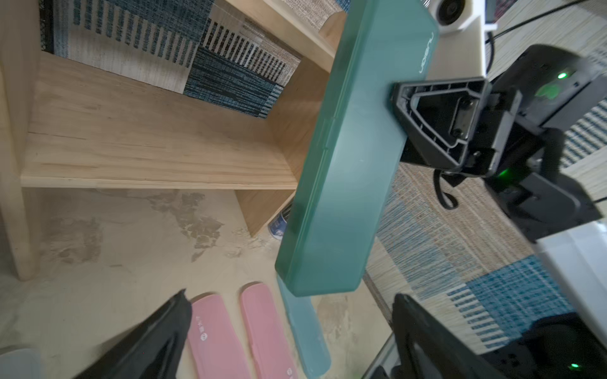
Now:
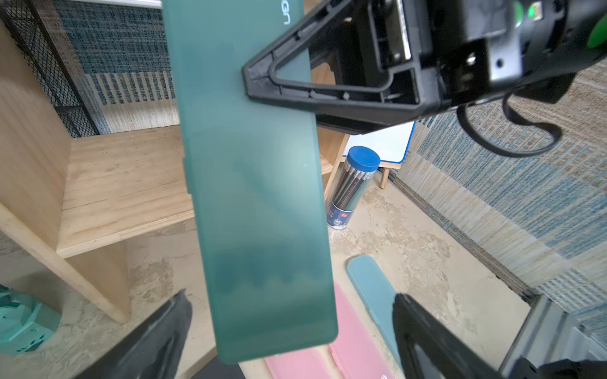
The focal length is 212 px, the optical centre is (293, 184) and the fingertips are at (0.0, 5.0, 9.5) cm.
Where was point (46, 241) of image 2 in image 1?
[18, 161]
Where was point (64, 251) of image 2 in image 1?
[28, 179]
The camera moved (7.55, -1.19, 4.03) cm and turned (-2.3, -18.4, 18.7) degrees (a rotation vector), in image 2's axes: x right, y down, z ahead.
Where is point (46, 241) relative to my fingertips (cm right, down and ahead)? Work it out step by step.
In image 1: (18, 161)
Lens distortion: small
With the camera's turn undone = (18, 161) rotated by (2.3, 18.4, -18.7) degrees = (154, 216)
Disparity in x = 154 - 46 = 108 px
Pixels from centre = 154 - 293 = -139 px
Depth = (focal length * move right - pixels from centre * move ahead) / disparity = (212 * 7.55 - (-139) * 4.03) / 108 = (1600.6 - (-560.17)) / 108 = 2160.77 / 108 = 20.0 cm
Right of the camera: about -23.4 cm
Down from the camera: about 5.1 cm
From the fingertips = (right, down, depth) - fingertips = (-23.4, 5.1, 20.0) - (0.0, 5.0, 9.5) = (-23.4, 0.1, 10.5) cm
Would closing now pinch that exact spot? no
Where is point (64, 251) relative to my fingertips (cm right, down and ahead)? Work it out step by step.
In image 1: (28, 179)
Lens distortion: small
With the camera's turn undone = (28, 179) rotated by (2.3, 18.4, -18.7) degrees = (163, 227)
Disparity in x = 163 - 64 = 99 px
Pixels from centre = 163 - 293 = -130 px
Depth = (focal length * move right - pixels from centre * move ahead) / disparity = (212 * 7.55 - (-130) * 4.03) / 99 = (1600.6 - (-523.9)) / 99 = 2124.5 / 99 = 21.5 cm
Right of the camera: about -23.3 cm
Down from the camera: about 6.5 cm
From the fingertips = (right, down, depth) - fingertips = (-23.3, 6.5, 21.5) - (0.0, 5.0, 9.5) = (-23.3, 1.5, 12.0) cm
Would closing now pinch that exact spot? no
